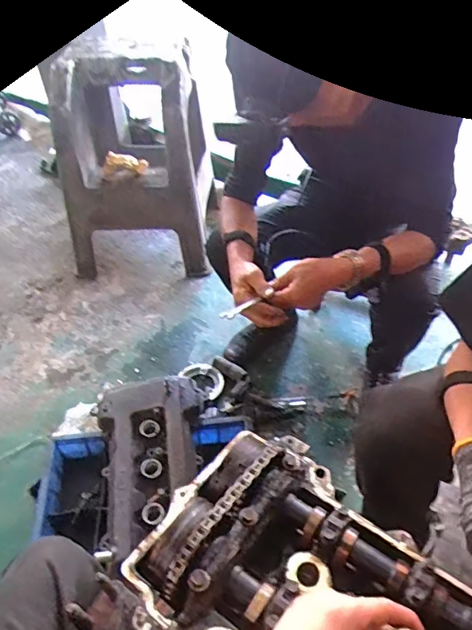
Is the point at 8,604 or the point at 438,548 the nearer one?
the point at 8,604

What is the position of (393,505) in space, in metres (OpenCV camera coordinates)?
(0.235, 0.284, 0.724)

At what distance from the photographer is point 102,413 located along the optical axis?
1.03 meters

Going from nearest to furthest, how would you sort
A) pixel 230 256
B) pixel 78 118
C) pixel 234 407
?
pixel 230 256, pixel 234 407, pixel 78 118

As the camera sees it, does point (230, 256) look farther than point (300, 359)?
No

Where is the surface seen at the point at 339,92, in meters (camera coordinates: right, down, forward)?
(0.158, -0.342, 0.745)

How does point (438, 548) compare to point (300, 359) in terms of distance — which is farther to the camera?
point (300, 359)

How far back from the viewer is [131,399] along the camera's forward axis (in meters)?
1.02

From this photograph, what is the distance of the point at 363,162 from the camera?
1.11m

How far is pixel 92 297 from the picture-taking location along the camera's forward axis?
1524mm

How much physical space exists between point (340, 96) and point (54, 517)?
0.92 meters

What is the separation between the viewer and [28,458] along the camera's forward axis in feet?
3.64

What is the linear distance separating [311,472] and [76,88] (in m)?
1.40

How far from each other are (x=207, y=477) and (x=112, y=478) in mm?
489

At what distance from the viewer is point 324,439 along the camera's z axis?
1148 mm

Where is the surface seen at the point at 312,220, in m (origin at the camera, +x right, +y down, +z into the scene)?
(0.188, -0.231, 1.188)

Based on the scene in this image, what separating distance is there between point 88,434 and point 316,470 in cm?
63.4

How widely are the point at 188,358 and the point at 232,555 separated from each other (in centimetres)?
92.7

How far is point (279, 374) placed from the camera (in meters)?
1.28

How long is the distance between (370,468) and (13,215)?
1.86 meters

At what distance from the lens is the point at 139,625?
1.318 feet

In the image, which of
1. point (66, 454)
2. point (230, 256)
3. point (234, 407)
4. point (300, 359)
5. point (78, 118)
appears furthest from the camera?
point (78, 118)

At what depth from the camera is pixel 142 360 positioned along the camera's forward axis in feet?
4.28
